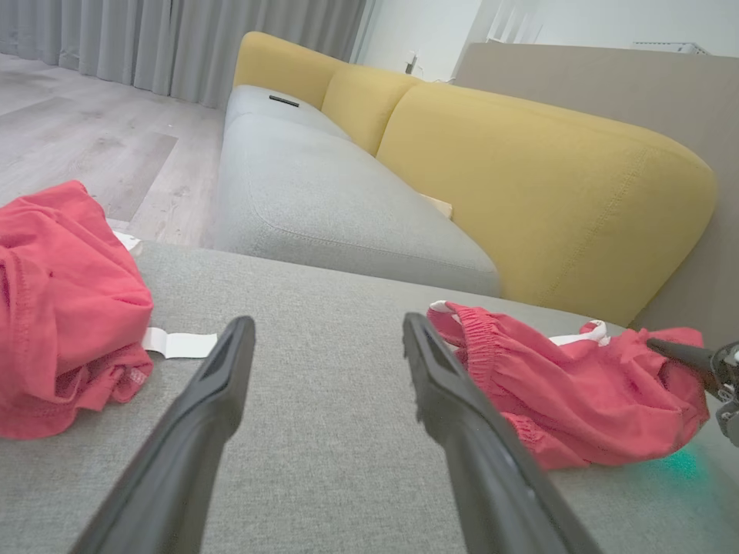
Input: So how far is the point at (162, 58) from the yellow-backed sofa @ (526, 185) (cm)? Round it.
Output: Roughly 335 cm
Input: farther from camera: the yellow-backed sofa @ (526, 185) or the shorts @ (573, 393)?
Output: The yellow-backed sofa
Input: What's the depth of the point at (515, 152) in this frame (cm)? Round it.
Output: Roughly 94 cm
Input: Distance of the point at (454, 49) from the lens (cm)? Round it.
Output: Roughly 186 cm
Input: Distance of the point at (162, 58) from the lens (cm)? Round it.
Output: Roughly 297 cm
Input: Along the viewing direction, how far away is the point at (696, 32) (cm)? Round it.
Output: Roughly 119 cm
